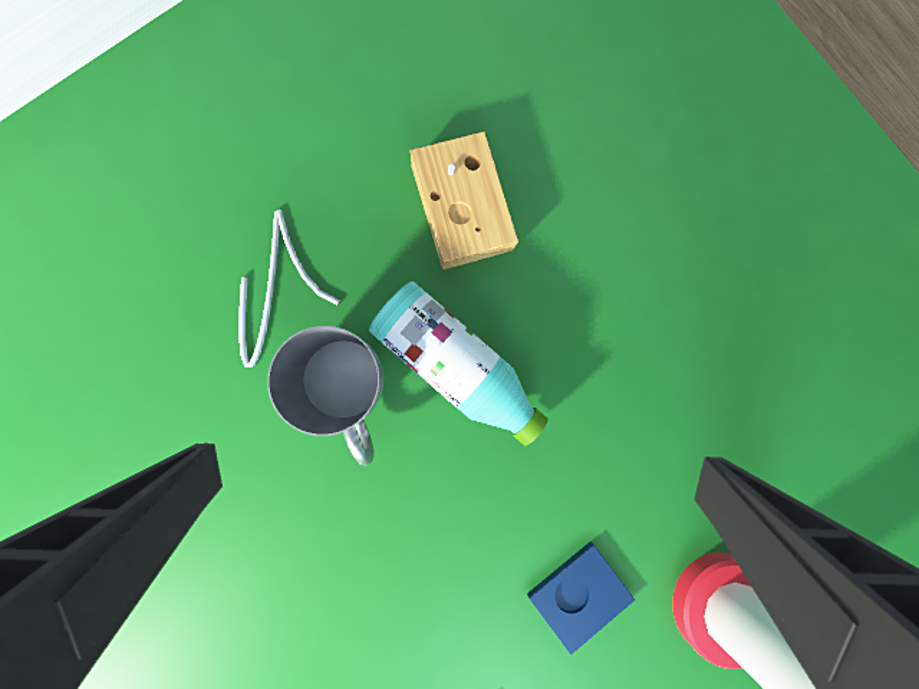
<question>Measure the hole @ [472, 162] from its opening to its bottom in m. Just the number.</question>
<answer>0.023</answer>
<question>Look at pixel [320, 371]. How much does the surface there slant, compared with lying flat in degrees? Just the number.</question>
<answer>0</answer>
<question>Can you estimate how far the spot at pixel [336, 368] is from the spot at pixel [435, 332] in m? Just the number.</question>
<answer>0.100</answer>
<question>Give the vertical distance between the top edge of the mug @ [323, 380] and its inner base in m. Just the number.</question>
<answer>0.068</answer>
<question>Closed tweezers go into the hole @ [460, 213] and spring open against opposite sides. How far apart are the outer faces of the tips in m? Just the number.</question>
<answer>0.020</answer>
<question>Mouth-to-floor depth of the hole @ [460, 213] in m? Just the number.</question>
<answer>0.004</answer>
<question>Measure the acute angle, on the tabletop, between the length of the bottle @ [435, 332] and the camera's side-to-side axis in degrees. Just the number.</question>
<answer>41</answer>
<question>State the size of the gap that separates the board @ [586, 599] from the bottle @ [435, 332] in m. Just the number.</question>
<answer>0.111</answer>
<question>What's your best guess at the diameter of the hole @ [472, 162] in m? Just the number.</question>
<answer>0.014</answer>
